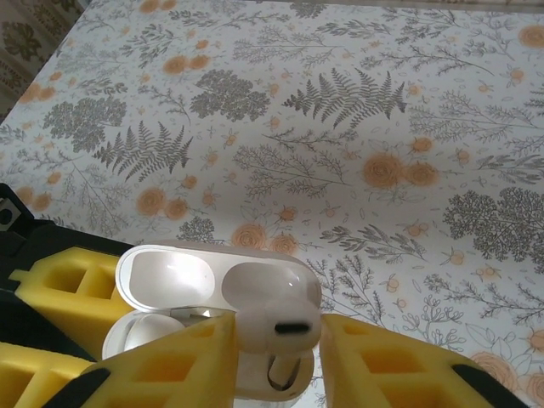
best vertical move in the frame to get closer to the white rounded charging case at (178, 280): up
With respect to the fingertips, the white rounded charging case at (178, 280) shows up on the left side of the frame.
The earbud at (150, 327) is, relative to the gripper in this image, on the left.
